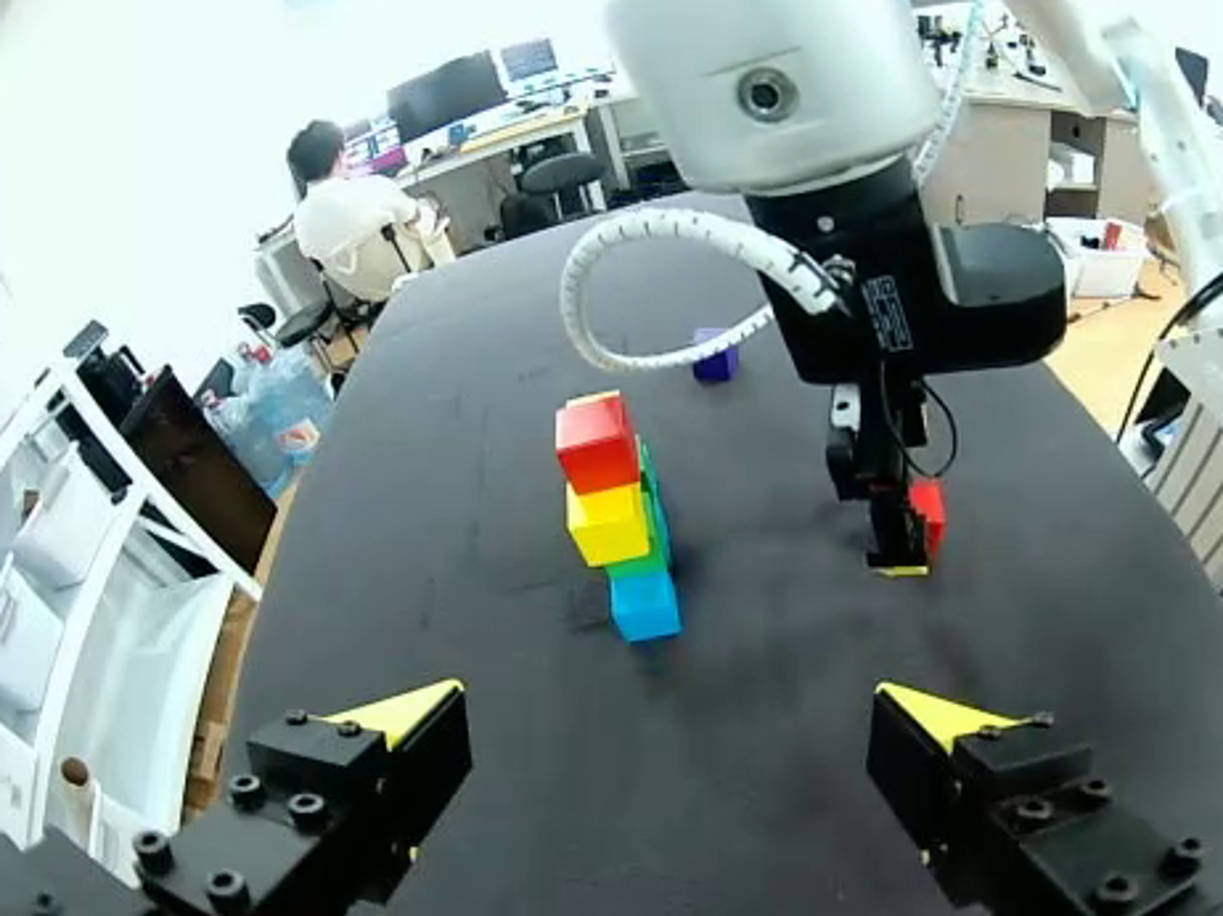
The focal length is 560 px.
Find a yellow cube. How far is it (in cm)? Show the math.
Position in the image: (607, 522)
Edges: (567, 526), (647, 523)
Apparent size = √((647 − 567)² + (526 − 523)²) = 80 px
Real size ≈ 3.5 cm
Depth = focal length × real size / apparent size = 560 × 3.5 / 80 = 24.5 cm
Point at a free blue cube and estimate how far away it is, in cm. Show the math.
Position in the image: (644, 596)
Edges: (611, 612), (677, 602)
Apparent size = √((677 − 611)² + (612 − 602)²) = 67 px
Real size ≈ 3.4 cm
Depth = focal length × real size / apparent size = 560 × 3.4 / 67 = 28.4 cm
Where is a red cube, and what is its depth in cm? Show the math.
Position in the image: (596, 438)
Edges: (584, 397), (606, 487)
Apparent size = √((606 − 584)² + (487 − 397)²) = 93 px
Real size ≈ 4.2 cm
Depth = focal length × real size / apparent size = 560 × 4.2 / 93 = 25.3 cm
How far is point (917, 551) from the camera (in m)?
0.235
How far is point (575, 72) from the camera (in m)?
2.215
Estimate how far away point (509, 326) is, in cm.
57.5
